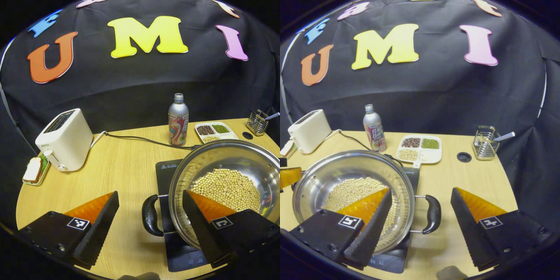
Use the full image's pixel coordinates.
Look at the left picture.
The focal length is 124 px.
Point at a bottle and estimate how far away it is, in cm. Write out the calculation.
Position in the image: (178, 121)
Edges: (168, 119), (188, 119)
Span in the image = 188 - 168 = 20 px
Physical span ≈ 6.0 cm
Distance = focal length × physical span / span in the image = 124 × 6.0 / 20 = 37.2 cm
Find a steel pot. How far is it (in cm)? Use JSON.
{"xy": [254, 163], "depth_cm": 21.4}
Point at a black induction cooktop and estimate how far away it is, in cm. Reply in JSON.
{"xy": [164, 170], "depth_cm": 28.8}
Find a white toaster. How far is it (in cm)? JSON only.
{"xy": [64, 139], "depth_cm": 29.5}
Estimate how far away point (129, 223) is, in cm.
22.4
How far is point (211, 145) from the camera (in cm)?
23.1
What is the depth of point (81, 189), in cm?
30.5
